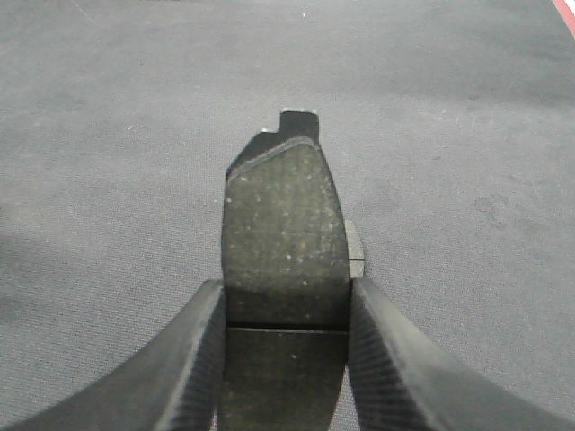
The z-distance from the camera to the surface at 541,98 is 59.8 centimeters.
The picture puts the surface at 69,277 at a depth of 39.4 centimeters.
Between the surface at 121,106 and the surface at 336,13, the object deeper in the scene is the surface at 336,13.
